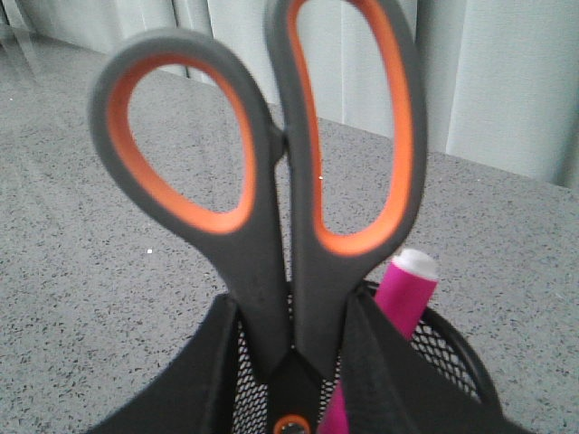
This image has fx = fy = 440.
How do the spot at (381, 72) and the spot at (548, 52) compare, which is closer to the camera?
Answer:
The spot at (548, 52).
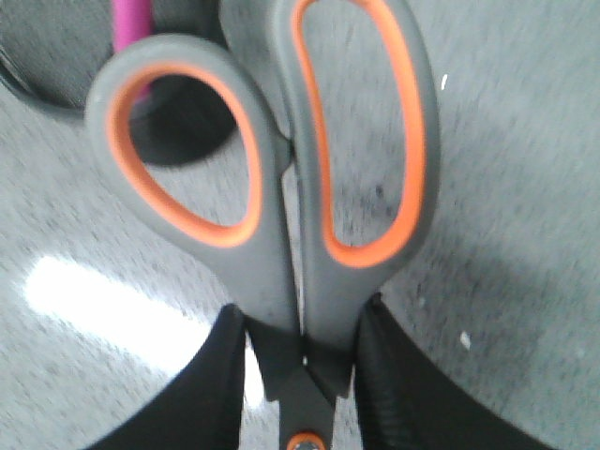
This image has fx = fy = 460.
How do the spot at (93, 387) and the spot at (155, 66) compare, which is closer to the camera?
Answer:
The spot at (155, 66).
